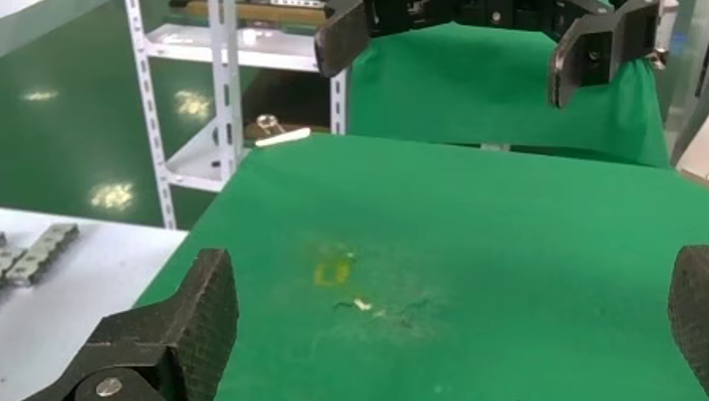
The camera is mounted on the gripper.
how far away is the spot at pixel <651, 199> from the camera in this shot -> Roughly 78.4 cm.
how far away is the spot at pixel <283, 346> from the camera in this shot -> Roughly 57.2 cm.
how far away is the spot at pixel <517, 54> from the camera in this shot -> Roughly 116.4 cm.
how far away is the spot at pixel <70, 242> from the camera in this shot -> Roughly 80.6 cm.
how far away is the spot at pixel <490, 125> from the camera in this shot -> Roughly 122.4 cm.
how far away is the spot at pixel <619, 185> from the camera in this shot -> Roughly 81.1 cm.
